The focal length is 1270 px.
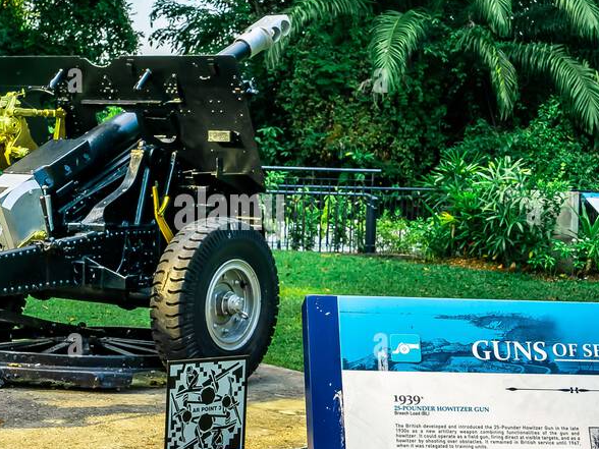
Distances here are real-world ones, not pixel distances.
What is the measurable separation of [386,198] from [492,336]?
18658 millimetres

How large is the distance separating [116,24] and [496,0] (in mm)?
8307

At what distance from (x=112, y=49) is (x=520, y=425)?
26.2 metres

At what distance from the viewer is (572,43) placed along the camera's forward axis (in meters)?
27.6

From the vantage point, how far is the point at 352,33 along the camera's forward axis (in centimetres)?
2604

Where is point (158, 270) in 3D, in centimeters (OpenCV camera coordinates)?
(-70, 23, 630)

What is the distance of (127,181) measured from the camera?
6.87 meters

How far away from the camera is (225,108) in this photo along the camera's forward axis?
6.97 m

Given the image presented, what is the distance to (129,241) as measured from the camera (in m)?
6.74

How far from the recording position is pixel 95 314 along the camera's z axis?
11017mm

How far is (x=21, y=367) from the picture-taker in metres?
6.30

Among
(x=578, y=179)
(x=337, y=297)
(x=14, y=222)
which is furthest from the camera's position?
(x=578, y=179)

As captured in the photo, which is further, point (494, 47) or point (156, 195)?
point (494, 47)

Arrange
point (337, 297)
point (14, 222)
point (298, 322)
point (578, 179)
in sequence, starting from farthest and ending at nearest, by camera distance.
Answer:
point (578, 179)
point (298, 322)
point (14, 222)
point (337, 297)

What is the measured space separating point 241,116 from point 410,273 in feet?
25.0

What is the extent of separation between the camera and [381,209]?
21469mm

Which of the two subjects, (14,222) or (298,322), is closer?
(14,222)

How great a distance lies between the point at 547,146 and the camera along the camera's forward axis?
25681 mm

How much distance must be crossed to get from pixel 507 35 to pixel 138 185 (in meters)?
20.7

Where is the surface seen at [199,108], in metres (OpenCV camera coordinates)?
(-0.56, -0.64, 7.04)

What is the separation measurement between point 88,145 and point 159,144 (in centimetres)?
47

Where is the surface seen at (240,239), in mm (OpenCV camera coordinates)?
(-304, 79, 6580)

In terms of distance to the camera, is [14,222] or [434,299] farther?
[14,222]
